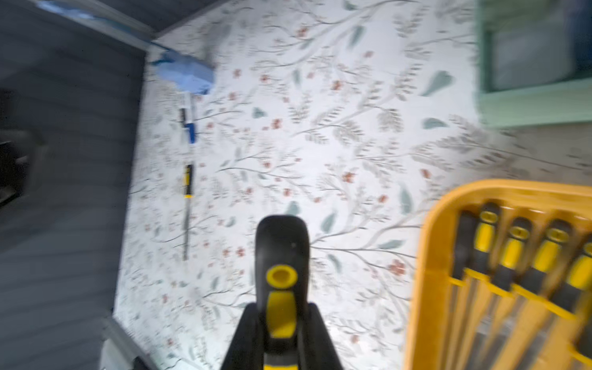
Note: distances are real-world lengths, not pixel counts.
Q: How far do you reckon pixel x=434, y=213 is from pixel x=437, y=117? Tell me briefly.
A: They're about 11.1 centimetres apart.
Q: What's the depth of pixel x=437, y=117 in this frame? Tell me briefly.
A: Somewhere near 28.0 centimetres.
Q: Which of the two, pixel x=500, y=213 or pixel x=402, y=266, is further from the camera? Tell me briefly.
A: My answer is pixel x=402, y=266.
